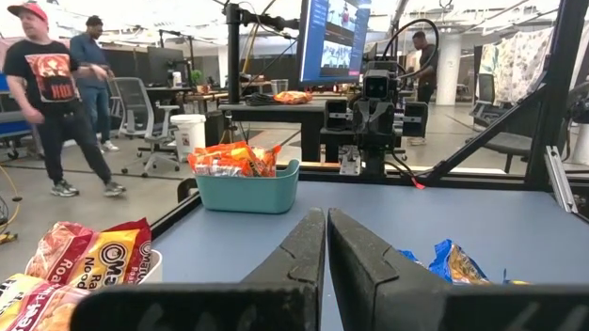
- Where along the depth axis is the point at column 445, row 202, counting from the camera?
- 62 cm.
- Find the depth of the point at column 533, row 48.
- That's 420 cm.
- Which one is closer to the lens, the point at column 49, row 131 or the point at column 1, row 152, in this image?
- the point at column 49, row 131
- The point at column 344, row 70 is it farther from camera than the point at column 373, row 100? (yes/no)
- yes
